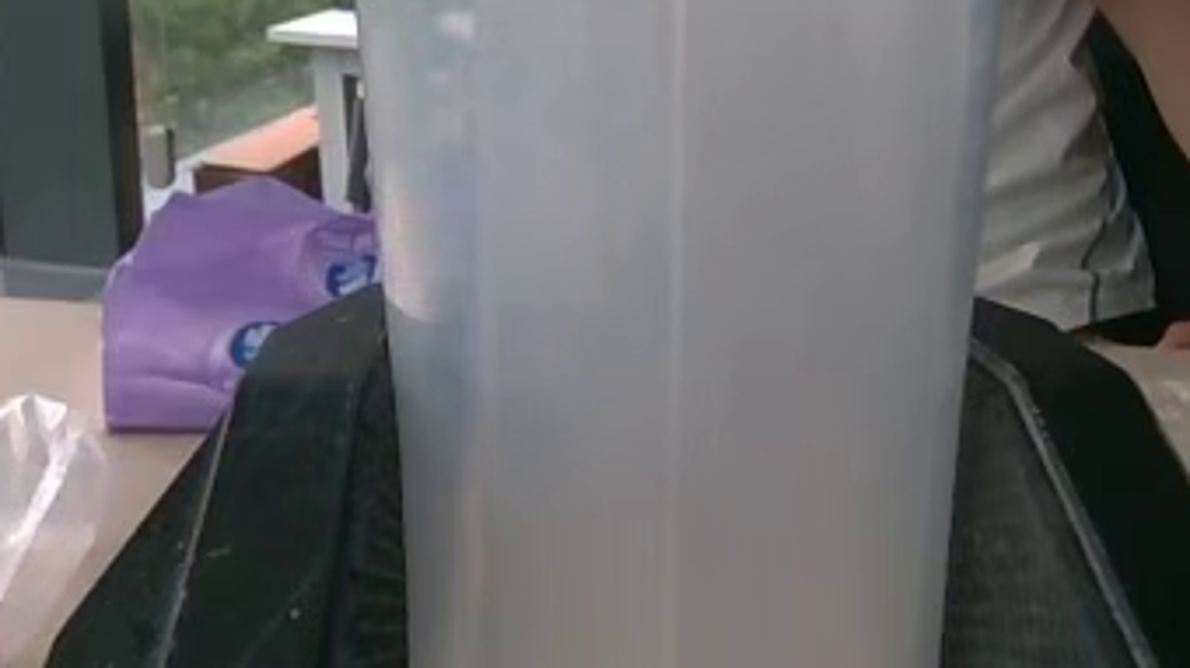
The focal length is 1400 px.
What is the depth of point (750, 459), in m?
0.074
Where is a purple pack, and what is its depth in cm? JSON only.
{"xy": [246, 257], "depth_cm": 48.2}
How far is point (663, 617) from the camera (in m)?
0.077
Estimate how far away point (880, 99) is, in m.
0.070
